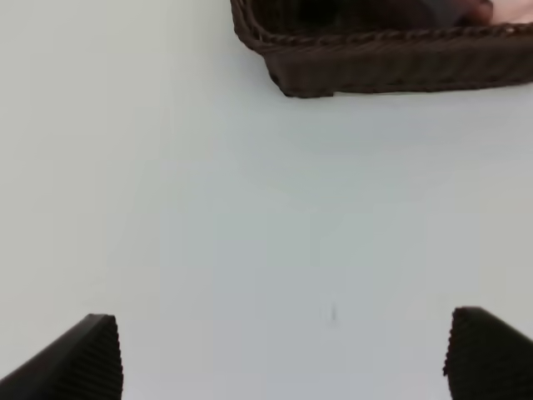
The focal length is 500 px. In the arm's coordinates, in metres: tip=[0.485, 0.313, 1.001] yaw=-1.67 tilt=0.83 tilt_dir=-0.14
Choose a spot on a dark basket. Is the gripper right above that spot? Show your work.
Dark basket: at (317, 58)
Going straight down, the gripper lands at: (257, 394)
Error right in the image ≈ 0.036 m
Error up in the image ≈ 0.202 m
Image right, in the arm's axes = (cos(yaw), sin(yaw)) = (cos(-1.67), sin(-1.67)) = (-0.099, -0.995)
Image up, in the arm's axes = (-sin(yaw), cos(yaw)) = (0.995, -0.099)
Move = error right · image right + error up · image up = 0.036 · (-0.099, -0.995) + 0.202 · (0.995, -0.099) = (0.197, -0.056) m
New position = tip + move = (0.485, 0.313) + (0.197, -0.056) = (0.682, 0.257) m
Length of the move = √(0.197² + (-0.056)²) = 0.205 m
Lined up (within 0.02 m)? 0.205 ≥ 0.02, so no
